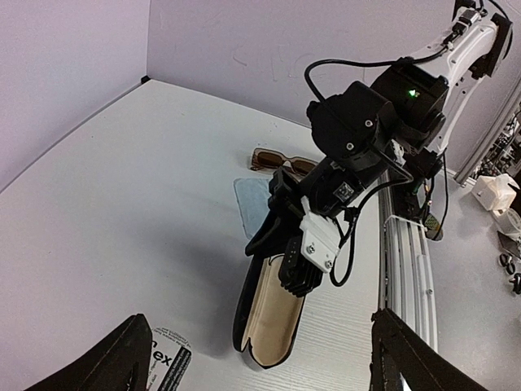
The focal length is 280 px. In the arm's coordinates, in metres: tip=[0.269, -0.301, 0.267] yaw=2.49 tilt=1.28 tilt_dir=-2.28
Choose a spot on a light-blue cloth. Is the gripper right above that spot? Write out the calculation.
Light-blue cloth: pixel (252, 193)
Going straight down, the gripper lands: below the image
Offset right in the image ≈ 0.045 m
Offset up in the image ≈ 0.345 m
Image right, in the arm's axes = (cos(yaw), sin(yaw)) = (cos(2.49), sin(2.49)) = (-0.795, 0.606)
Image up, in the arm's axes = (-sin(yaw), cos(yaw)) = (-0.606, -0.795)
Move = offset right × image right + offset up × image up = 0.045 × (-0.795, 0.606) + 0.345 × (-0.606, -0.795) = (-0.245, -0.247) m
New position = tip + move = (0.269, -0.301) + (-0.245, -0.247) = (0.024, -0.548) m
Distance to move = √((-0.245)² + (-0.247)²) = 0.348 m
Lined up (within 0.02 m)? 0.348 ≥ 0.02, so no
